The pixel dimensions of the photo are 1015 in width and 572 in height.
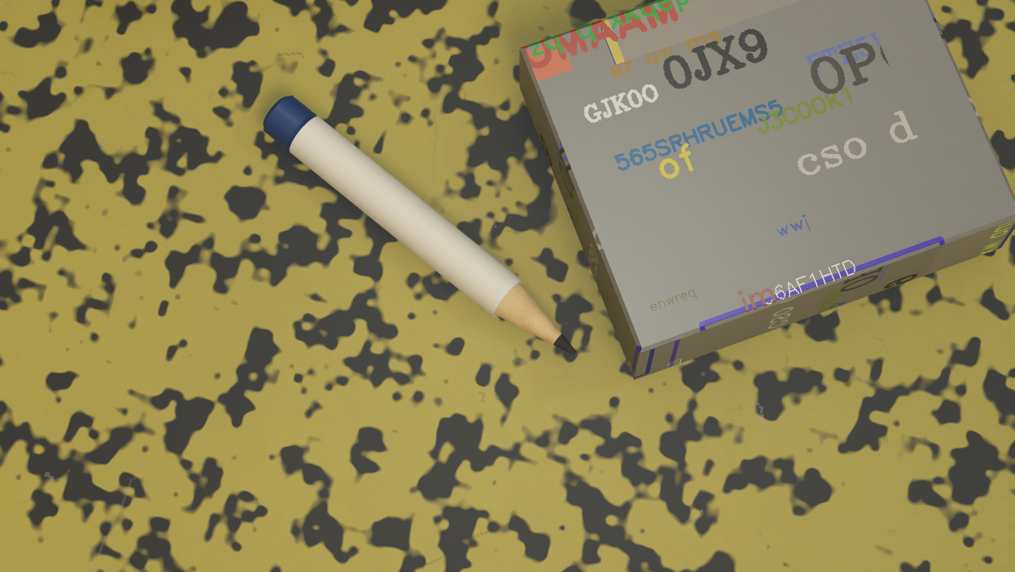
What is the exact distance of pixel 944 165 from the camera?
1.675 ft

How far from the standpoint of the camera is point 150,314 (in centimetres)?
52.9

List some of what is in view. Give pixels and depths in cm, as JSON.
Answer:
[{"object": "pen", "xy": [408, 218], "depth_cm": 52.4}]

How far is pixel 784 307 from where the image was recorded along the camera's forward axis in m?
0.51

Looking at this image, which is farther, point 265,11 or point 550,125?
point 265,11

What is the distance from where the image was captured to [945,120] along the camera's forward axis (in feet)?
1.68

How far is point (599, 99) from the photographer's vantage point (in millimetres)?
515

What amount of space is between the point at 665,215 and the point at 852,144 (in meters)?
0.04

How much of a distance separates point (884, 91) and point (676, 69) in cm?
4.5

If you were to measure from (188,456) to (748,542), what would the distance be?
4.90 inches

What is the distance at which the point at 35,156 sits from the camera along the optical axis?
1.769ft

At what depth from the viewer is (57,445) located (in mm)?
521

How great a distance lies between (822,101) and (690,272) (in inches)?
1.92

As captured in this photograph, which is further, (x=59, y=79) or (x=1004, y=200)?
(x=59, y=79)

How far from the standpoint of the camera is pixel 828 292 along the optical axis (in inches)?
20.08

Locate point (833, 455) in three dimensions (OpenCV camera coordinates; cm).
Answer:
(7.2, 3.7, 52.0)

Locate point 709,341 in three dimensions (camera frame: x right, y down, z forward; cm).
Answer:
(4.4, 1.2, 51.4)

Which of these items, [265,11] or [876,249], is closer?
[876,249]
